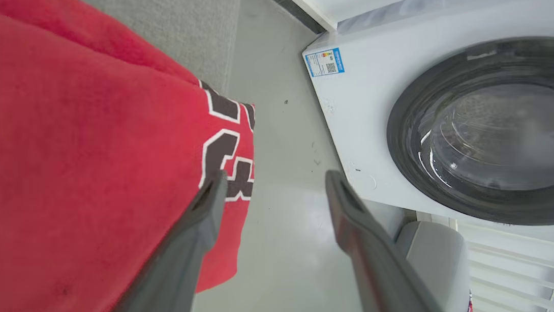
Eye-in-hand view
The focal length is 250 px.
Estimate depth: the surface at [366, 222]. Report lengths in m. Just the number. 0.078
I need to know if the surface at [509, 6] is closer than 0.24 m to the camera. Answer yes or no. No
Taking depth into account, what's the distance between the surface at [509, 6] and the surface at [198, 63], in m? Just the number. 0.530
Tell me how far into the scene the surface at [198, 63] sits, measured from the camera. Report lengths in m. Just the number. 0.170
